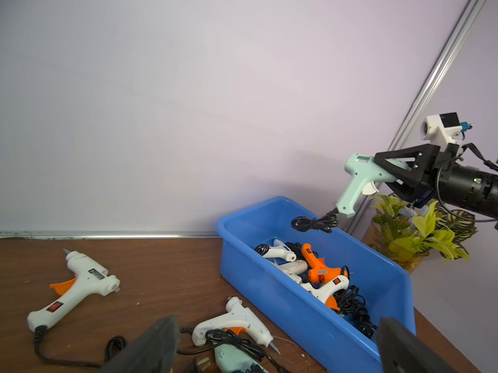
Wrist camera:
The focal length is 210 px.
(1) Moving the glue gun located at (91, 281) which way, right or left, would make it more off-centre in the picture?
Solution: left
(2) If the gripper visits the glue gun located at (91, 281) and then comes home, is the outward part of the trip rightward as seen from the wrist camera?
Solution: no
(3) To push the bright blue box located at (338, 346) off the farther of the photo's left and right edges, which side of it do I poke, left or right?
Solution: right
